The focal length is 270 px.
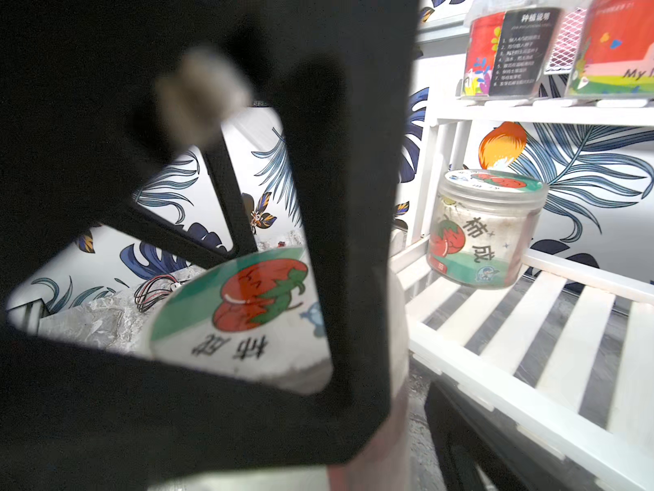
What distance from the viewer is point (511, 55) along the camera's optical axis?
21.7 centimetres

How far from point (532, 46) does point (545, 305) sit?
19.2 cm

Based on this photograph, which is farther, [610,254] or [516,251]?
[610,254]

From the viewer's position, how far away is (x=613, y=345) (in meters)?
0.222

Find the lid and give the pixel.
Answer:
(242, 314)

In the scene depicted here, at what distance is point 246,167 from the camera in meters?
0.608

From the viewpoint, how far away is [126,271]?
50.5 centimetres

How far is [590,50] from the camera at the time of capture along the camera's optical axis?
193 mm

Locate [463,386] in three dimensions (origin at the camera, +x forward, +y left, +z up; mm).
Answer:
(186, -85, -83)

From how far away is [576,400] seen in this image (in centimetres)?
17.9

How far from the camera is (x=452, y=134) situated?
295 mm

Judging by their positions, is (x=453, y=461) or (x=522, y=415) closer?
(x=453, y=461)

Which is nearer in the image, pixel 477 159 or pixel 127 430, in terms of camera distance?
pixel 127 430

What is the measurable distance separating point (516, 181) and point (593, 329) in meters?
0.123

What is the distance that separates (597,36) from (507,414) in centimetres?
22.2

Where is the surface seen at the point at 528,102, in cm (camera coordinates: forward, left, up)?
(22.0, -14.9, 10.0)

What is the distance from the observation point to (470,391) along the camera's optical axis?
18.4 cm

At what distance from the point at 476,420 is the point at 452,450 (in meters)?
0.017
